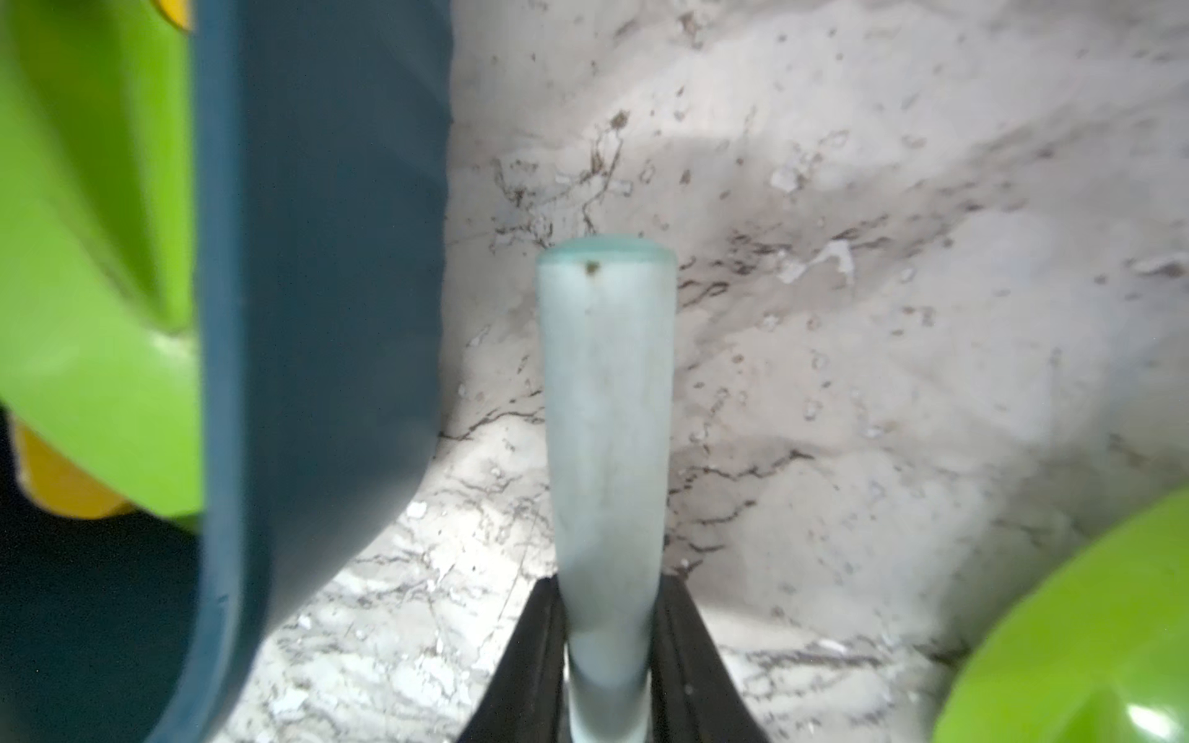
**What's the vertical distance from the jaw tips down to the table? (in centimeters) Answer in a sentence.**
The drop is 1.6 cm.

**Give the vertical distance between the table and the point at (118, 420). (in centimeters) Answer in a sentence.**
Its height is 4.4 cm.

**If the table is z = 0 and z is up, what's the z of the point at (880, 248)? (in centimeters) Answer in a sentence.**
Its height is 0.0 cm.

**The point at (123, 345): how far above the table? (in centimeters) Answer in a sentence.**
Its height is 4.6 cm.

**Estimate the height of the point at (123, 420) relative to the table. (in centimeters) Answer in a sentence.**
Its height is 4.3 cm.

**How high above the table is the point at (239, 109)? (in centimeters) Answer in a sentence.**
It's 6.6 cm up.

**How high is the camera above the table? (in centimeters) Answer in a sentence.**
It's 10.3 cm up.

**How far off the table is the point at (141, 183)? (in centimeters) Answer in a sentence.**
Its height is 4.5 cm.

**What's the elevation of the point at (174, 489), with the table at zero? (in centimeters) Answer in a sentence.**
It's 3.7 cm up.

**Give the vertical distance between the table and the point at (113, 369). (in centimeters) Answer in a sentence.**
It's 4.6 cm up.

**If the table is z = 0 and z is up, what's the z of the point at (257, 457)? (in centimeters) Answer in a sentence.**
It's 6.5 cm up.

